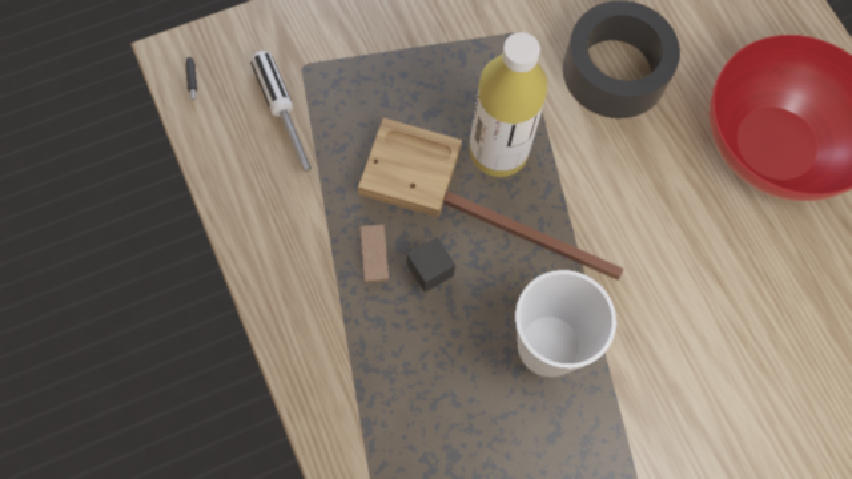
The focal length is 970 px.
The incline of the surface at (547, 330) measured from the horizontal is 0 deg.
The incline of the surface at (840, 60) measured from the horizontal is 80 deg.
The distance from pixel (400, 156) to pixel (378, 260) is 107 millimetres.
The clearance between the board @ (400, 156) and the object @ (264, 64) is 52 millimetres.
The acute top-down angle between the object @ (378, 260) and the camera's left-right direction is 84 deg.
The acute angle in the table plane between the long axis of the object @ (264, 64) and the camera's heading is 27 deg.
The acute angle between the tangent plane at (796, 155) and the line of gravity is 90 deg.
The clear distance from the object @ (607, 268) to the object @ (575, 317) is 56 millimetres.
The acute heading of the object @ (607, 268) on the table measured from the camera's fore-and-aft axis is 69 deg.
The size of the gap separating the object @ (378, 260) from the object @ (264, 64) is 77 millimetres.
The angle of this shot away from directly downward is 20 deg.
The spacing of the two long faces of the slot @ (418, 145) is 18 millimetres.
